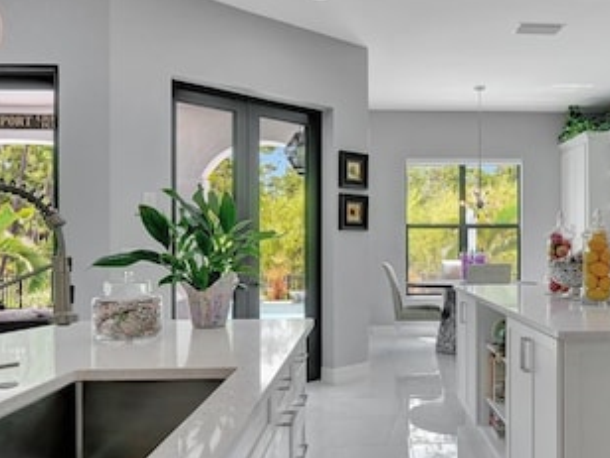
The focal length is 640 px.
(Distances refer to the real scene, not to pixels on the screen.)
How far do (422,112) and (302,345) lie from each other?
6.46m

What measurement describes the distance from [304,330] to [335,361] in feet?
11.0

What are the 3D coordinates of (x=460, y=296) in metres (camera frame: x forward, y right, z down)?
(4.17, 1.04, 0.45)

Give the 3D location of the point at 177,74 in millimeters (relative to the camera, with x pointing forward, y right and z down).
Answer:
(4583, -829, -1036)

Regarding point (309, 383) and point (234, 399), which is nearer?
point (234, 399)

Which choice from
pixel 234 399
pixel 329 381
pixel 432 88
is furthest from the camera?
pixel 432 88

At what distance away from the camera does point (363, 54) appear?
18.7 ft

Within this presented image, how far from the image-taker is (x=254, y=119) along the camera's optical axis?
525cm

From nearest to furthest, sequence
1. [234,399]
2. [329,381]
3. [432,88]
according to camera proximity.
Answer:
[234,399], [329,381], [432,88]

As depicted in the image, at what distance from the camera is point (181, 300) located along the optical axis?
4.77 metres

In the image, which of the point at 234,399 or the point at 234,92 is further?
the point at 234,92

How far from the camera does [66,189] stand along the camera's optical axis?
425 cm

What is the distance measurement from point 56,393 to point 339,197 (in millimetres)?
4150

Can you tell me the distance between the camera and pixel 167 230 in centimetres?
219

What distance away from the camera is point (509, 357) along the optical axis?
273 centimetres

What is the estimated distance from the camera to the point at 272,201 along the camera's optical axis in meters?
5.39

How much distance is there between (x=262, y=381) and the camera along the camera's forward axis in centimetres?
143

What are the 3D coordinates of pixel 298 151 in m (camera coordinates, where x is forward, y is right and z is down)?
(5.57, -0.03, -0.65)

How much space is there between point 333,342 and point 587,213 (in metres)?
3.34

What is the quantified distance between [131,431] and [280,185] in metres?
3.95

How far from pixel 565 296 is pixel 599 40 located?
2989mm

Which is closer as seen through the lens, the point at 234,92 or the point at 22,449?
the point at 22,449

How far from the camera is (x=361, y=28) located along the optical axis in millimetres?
5153
